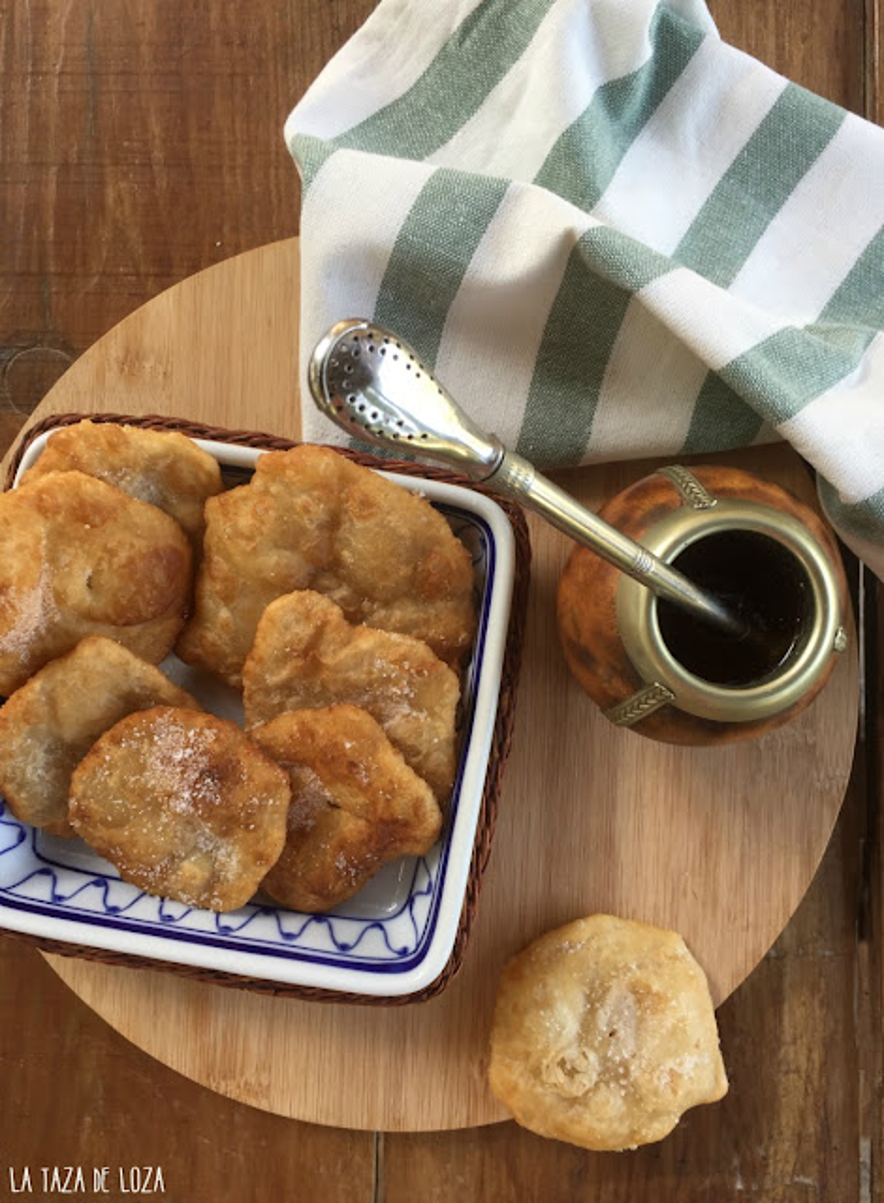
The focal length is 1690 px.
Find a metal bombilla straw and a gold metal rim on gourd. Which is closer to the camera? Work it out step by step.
Metal bombilla straw: at (444, 435), depth ≈ 45.0 cm
Gold metal rim on gourd: at (798, 660), depth ≈ 50.4 cm
Compare the depths: 45.0 < 50.4
Closer: metal bombilla straw
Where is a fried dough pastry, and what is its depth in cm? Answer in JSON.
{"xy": [326, 559], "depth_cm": 54.8}
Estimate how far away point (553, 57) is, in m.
0.584
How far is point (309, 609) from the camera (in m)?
0.531
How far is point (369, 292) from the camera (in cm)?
58.9
